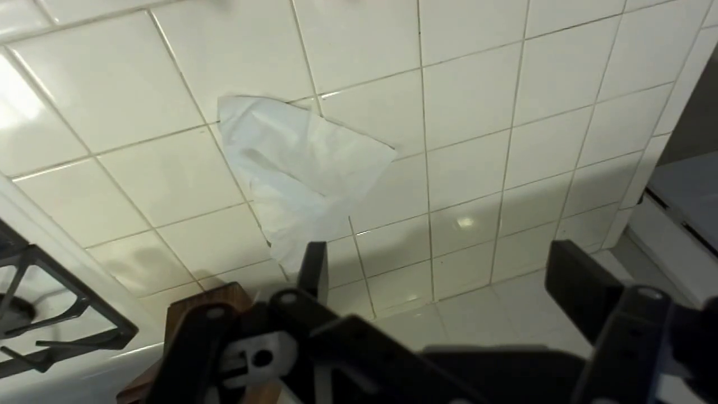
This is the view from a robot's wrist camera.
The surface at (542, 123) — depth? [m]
Around 0.511 metres.
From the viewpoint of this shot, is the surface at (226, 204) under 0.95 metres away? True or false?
True.
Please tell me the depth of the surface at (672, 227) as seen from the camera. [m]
Around 0.782 metres.
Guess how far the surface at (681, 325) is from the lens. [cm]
Around 11.1 centimetres.
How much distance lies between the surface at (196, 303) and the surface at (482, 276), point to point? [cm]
Around 47.8 centimetres.
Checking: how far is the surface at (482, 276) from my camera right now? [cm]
Around 73.9 centimetres.
